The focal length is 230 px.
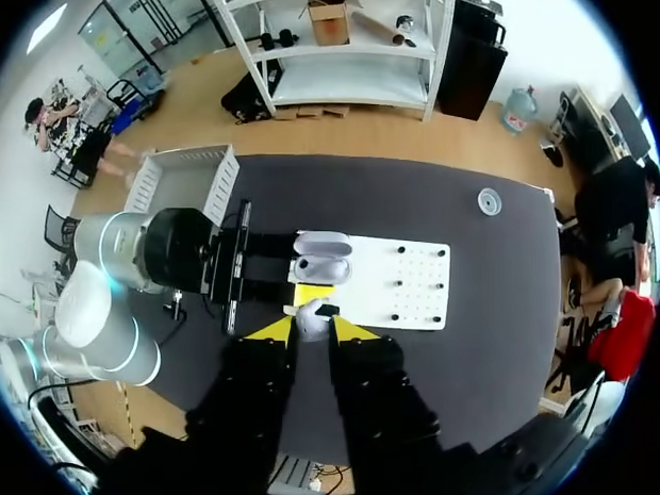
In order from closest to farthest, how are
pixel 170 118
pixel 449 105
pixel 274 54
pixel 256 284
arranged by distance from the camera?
1. pixel 256 284
2. pixel 274 54
3. pixel 449 105
4. pixel 170 118

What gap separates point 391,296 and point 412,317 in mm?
56

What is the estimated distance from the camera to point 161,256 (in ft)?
0.419

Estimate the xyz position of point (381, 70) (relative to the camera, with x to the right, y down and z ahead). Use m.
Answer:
(0.417, -1.350, 1.305)

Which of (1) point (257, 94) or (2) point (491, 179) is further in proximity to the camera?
(1) point (257, 94)

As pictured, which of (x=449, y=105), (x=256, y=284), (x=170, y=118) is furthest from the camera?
(x=170, y=118)

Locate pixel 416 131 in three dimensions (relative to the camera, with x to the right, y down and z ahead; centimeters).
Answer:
(60.4, -78.7, 131.7)

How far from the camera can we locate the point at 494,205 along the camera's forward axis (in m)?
0.399

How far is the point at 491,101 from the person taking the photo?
1.335 m

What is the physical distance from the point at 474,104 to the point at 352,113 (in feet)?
3.070

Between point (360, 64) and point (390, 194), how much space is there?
163.4 cm

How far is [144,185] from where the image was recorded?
18.60 inches

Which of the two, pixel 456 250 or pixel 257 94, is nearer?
pixel 456 250

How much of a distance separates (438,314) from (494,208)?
0.269m

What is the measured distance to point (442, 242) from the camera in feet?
1.306

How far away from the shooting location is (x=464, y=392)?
32.1 centimetres

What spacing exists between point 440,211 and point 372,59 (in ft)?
5.600

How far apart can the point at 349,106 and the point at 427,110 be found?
0.569 meters

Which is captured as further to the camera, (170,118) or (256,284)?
(170,118)

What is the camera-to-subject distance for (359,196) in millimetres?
439

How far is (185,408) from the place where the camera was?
35.8 cm

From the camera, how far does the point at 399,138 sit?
131.4 centimetres

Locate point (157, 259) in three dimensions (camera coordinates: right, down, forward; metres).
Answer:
(-0.125, 0.010, 0.129)
